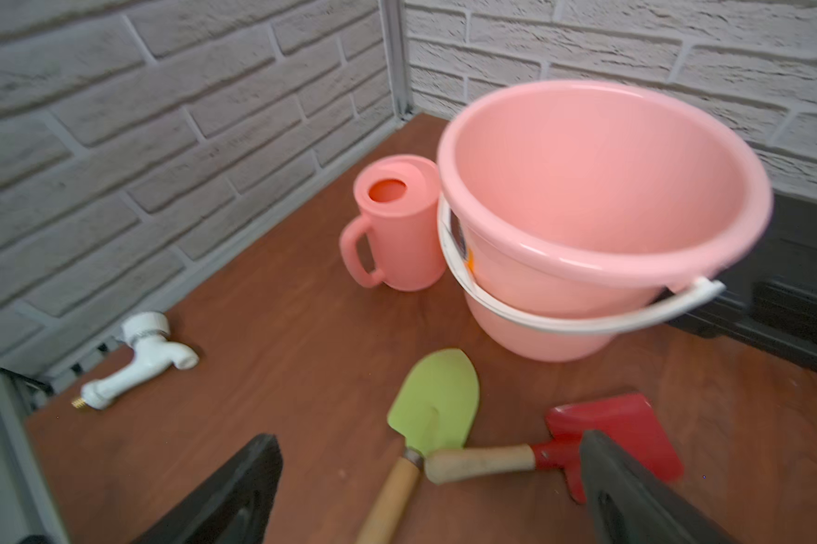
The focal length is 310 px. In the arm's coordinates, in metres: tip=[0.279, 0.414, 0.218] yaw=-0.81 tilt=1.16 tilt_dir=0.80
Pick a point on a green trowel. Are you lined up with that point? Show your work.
Green trowel: at (434, 400)
Spot straight below the gripper: (454, 518)
Error right in the image ≈ -0.016 m
Error up in the image ≈ 0.089 m
Image right, in the arm's axes = (cos(yaw), sin(yaw)) = (cos(-0.81), sin(-0.81)) = (0.689, -0.724)
Image up, in the arm's axes = (-sin(yaw), cos(yaw)) = (0.724, 0.689)
Move = error right · image right + error up · image up = -0.016 · (0.689, -0.724) + 0.089 · (0.724, 0.689) = (0.053, 0.073) m
Goal = tip + move = (0.279, 0.414) + (0.053, 0.073) = (0.332, 0.487) m
Distance to move = √(0.053² + 0.073²) = 0.090 m
Lined up (within 0.02 m)? 0.090 ≥ 0.02, so no
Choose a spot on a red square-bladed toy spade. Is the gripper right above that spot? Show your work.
Red square-bladed toy spade: at (623, 424)
Spot straight below the gripper: (454, 518)
Error right in the image ≈ 0.153 m
Error up in the image ≈ 0.063 m
Image right, in the arm's axes = (cos(yaw), sin(yaw)) = (cos(-0.81), sin(-0.81)) = (0.689, -0.724)
Image up, in the arm's axes = (-sin(yaw), cos(yaw)) = (0.724, 0.689)
Move = error right · image right + error up · image up = 0.153 · (0.689, -0.724) + 0.063 · (0.724, 0.689) = (0.151, -0.067) m
Goal = tip + move = (0.279, 0.414) + (0.151, -0.067) = (0.430, 0.347) m
Distance to move = √(0.151² + (-0.067)²) = 0.165 m
Lined up (within 0.02 m)? 0.165 ≥ 0.02, so no
